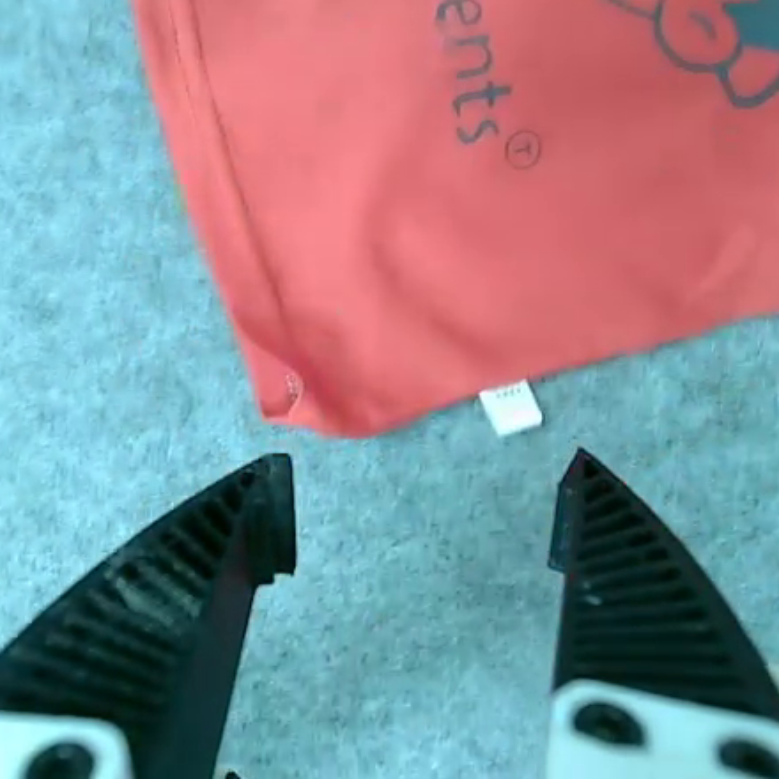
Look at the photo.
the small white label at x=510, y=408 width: 1.7 cm.
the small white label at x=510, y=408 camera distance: 25.7 cm.
